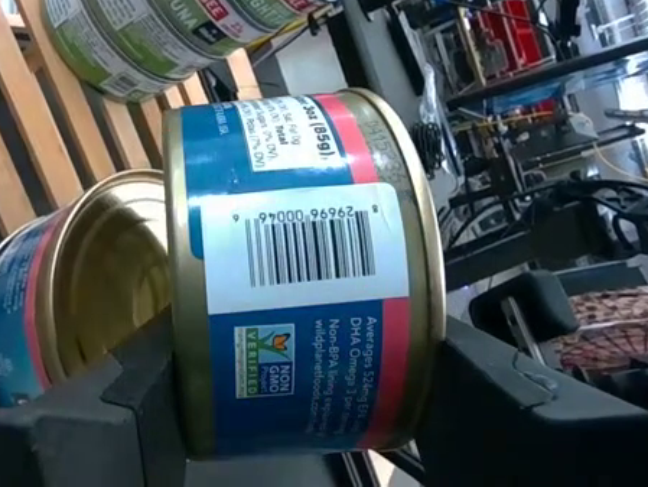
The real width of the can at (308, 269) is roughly 1.7 in.
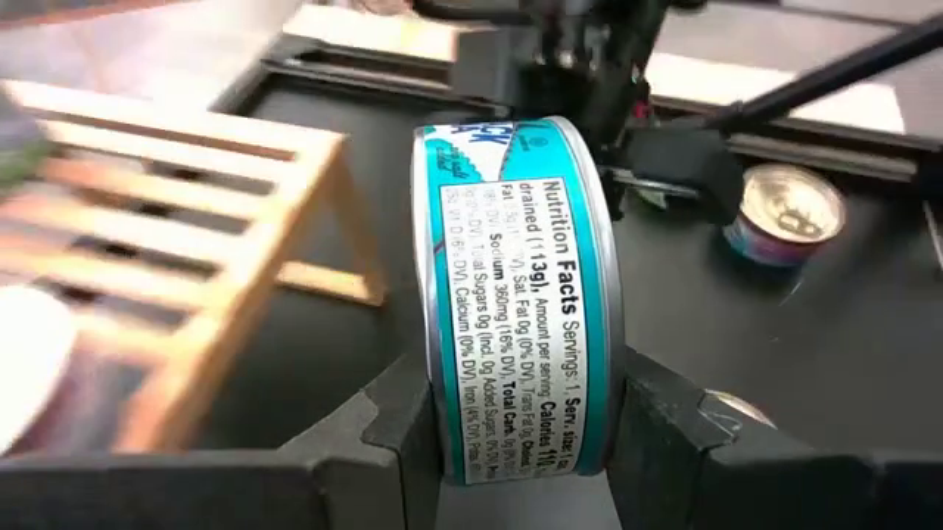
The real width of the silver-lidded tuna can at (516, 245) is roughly 1.3 in.
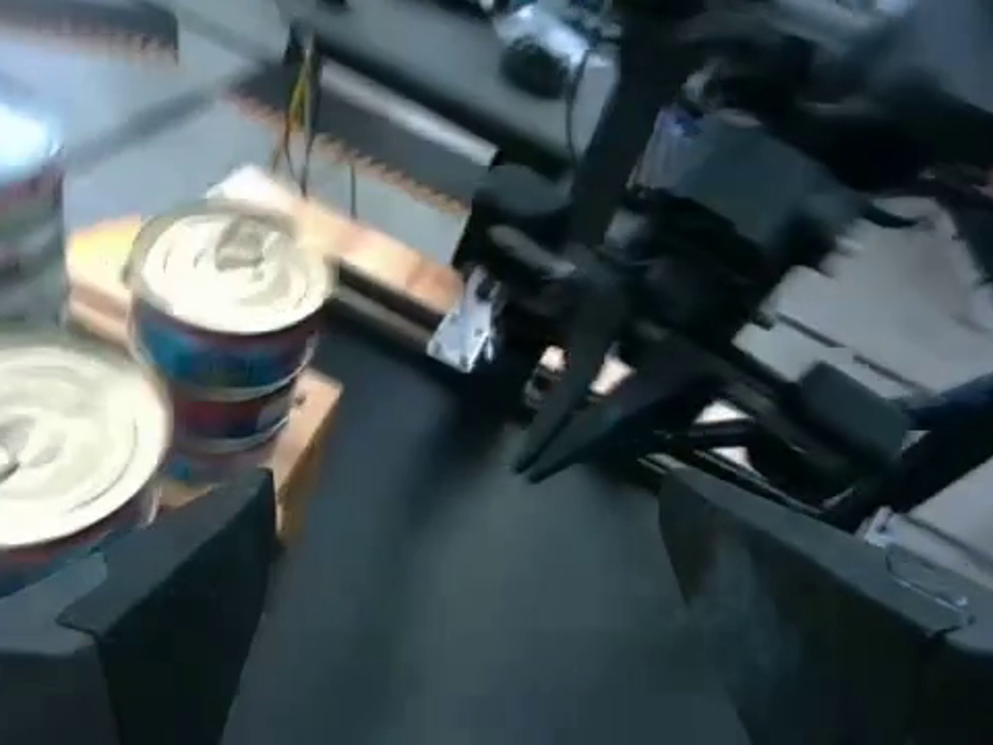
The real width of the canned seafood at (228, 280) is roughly 3.0 in.
